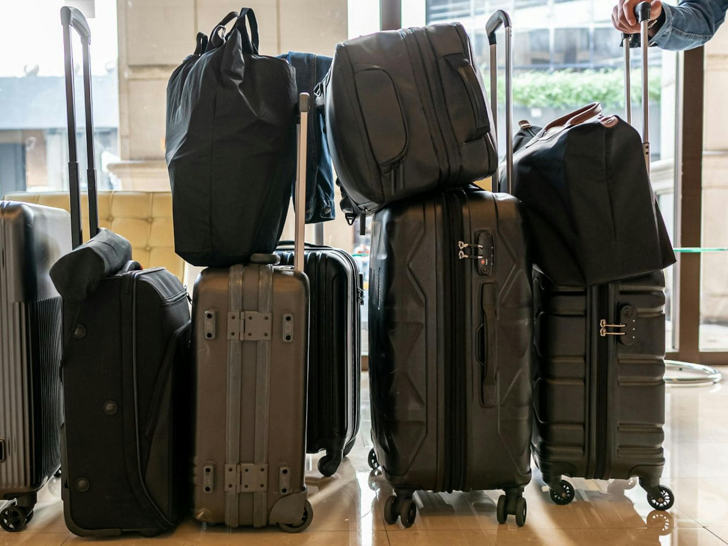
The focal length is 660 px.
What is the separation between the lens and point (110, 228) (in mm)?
2833

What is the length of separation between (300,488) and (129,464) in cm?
39

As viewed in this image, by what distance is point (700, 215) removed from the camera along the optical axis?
352 centimetres

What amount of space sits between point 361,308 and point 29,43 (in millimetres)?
2405

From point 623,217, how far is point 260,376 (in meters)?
0.90

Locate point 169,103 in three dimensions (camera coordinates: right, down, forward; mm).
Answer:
(-499, -432, 1642)

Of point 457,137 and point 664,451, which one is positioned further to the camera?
point 664,451

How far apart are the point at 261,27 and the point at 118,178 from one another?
1.09 m

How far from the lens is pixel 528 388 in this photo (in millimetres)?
1566

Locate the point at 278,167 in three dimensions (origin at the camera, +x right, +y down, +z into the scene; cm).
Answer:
(-20, -25, 154)

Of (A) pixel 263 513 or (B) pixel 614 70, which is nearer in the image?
(A) pixel 263 513

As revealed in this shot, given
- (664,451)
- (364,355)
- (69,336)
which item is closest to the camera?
(69,336)

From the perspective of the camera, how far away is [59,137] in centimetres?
334

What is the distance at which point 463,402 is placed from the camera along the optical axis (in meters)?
1.53

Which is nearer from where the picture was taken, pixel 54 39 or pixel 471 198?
pixel 471 198

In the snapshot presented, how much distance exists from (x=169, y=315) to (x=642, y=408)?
1.14 m

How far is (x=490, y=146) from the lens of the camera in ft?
5.08

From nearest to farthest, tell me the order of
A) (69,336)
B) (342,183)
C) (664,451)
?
(69,336) < (342,183) < (664,451)

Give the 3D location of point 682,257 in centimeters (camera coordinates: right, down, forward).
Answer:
(164, -8, 359)

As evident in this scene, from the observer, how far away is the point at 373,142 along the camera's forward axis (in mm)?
1497

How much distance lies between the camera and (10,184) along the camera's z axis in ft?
10.7

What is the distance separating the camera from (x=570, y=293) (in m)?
1.63

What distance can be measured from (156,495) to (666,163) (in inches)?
128
